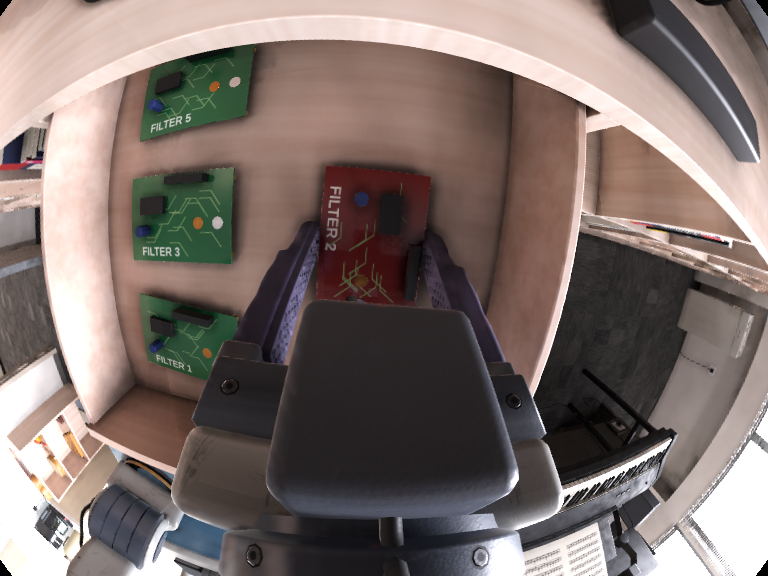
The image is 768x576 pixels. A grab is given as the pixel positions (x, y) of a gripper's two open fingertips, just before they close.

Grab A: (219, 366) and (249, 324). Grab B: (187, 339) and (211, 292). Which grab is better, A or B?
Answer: B

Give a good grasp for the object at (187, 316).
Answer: [[193, 296], [195, 334]]

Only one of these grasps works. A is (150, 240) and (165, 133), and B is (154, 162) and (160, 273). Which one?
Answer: B

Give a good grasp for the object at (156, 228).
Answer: [[181, 276], [182, 156]]

